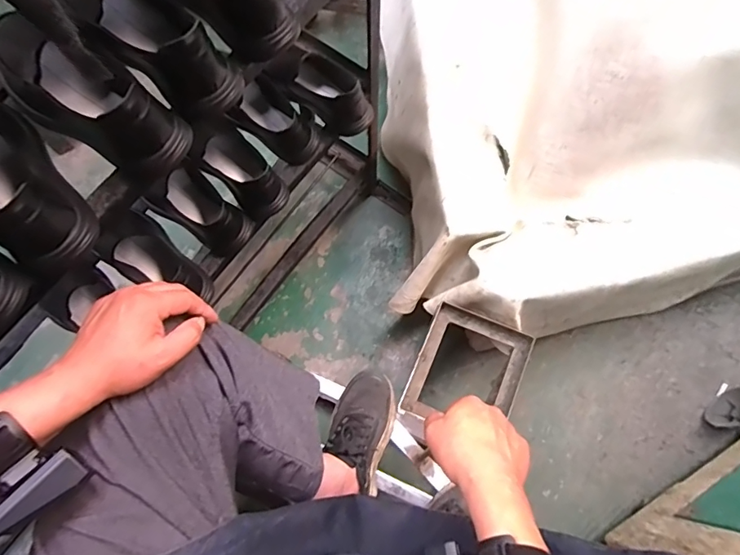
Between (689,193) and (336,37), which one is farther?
(336,37)

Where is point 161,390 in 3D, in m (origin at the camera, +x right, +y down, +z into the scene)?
(-0.190, 0.103, 0.443)

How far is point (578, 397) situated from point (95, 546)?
3.344 feet

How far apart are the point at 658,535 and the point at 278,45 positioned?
98.1 cm

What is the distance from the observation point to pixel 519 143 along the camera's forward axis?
95.5 centimetres

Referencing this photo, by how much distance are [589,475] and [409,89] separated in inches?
37.61

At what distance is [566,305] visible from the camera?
3.010 ft

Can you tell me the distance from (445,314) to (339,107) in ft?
1.40

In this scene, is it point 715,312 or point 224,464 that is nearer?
point 224,464

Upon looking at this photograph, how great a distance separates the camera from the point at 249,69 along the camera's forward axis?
0.59 m

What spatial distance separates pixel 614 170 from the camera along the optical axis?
0.89 metres

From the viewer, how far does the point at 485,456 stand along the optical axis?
43.3 centimetres

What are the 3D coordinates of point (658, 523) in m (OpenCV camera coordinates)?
(0.521, 0.443, 0.864)

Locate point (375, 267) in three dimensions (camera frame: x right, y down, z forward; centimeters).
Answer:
(1.5, -2.6, 123.6)

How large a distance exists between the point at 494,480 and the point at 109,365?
0.34 metres

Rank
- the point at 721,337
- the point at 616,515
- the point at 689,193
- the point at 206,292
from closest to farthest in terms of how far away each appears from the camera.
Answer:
1. the point at 206,292
2. the point at 689,193
3. the point at 616,515
4. the point at 721,337

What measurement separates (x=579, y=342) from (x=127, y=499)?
1.03 m

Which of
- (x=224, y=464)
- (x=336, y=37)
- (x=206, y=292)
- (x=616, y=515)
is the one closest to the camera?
(x=224, y=464)

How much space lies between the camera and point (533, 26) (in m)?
0.98

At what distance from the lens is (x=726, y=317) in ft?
3.87

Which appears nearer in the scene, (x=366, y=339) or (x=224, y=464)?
(x=224, y=464)

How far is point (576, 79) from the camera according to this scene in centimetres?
87.2

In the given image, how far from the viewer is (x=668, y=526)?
2.750ft
